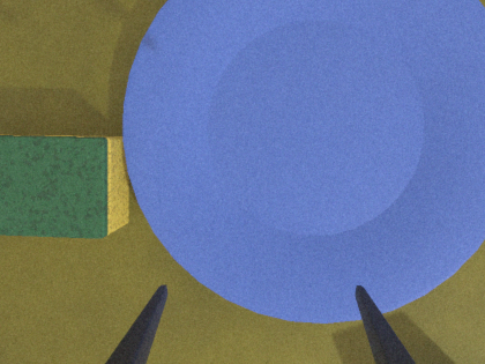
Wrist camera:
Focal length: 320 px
How far the fingers are from the plate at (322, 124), in meters? Tell me briefly.
Answer:
Straight-line range from the fingertips to the plate: 0.133 metres.
Need to align with the surface at (385, 84): what's my horizontal and vertical correction, in meters? Answer in a sentence.
Answer:
Aligning the claw with the surface at (385, 84) in the gripper's own frame takes 0.084 metres right and 0.047 metres up.
Teleop check — nudging the hand 0.059 metres forward, would it still be short of the surface at (385, 84)? Return a boolean.
Answer:
true
What advance is still needed to bring the fingertips level with the sponge, in meters? Answer in a sentence.
Answer:
In the pointing direction, the distance still to close between the jaws and the sponge is 0.093 metres.
Determine the lateral and vertical displacement of the end effector required to align it with the surface at (187, 150) in the end effector's frame. Use meters. Answer in a sentence.
Answer:
To face the surface at (187, 150) head-on, the hand should translate 0.052 metres left and 0.004 metres up.
